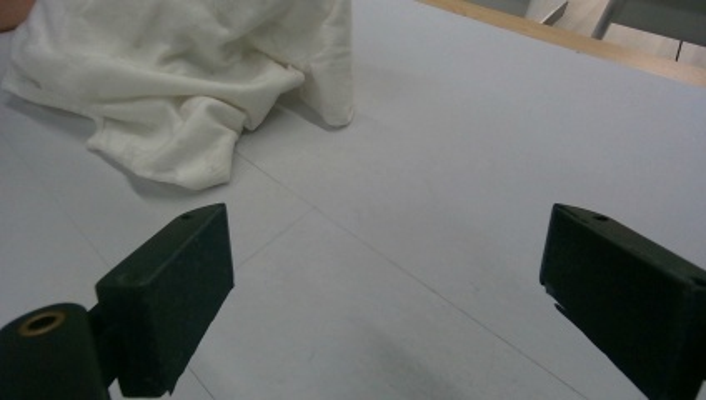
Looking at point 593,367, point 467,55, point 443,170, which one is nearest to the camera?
point 593,367

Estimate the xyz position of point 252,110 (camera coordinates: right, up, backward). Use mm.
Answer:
(-63, 55, -227)

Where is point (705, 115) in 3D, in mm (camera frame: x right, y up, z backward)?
(259, 61, -265)

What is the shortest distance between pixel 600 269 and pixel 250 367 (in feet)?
0.406

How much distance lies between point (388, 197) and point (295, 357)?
0.323 ft

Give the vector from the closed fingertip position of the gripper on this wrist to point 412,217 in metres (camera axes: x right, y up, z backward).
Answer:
(0.023, -0.003, -0.083)

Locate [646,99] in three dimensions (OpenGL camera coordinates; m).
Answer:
(0.229, 0.078, -0.279)

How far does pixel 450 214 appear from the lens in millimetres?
197

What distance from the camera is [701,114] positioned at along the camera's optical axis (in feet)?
0.871

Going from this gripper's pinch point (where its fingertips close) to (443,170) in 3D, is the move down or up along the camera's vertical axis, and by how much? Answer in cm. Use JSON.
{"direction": "up", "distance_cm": 2.4}

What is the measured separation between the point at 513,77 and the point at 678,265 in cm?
27.1

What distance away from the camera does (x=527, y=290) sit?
0.166m

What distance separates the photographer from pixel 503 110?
26.5cm

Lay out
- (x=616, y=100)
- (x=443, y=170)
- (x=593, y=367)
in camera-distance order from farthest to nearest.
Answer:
1. (x=616, y=100)
2. (x=443, y=170)
3. (x=593, y=367)

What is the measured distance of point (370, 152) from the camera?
0.231 meters

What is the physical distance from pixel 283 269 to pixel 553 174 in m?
0.169

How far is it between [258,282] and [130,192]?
0.328ft

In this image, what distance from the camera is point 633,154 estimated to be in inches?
9.19

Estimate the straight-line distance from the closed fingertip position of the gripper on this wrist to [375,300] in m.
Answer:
0.062

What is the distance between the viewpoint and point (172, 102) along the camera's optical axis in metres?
0.215

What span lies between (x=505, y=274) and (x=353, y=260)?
0.237 feet

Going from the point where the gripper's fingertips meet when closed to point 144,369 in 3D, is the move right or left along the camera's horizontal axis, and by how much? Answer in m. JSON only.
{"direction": "left", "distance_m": 0.045}

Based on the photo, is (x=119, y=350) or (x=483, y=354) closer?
(x=119, y=350)

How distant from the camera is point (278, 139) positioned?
239 millimetres

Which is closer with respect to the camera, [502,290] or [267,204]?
[502,290]

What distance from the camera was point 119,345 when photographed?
6.2cm

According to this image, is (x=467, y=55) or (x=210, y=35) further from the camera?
(x=467, y=55)
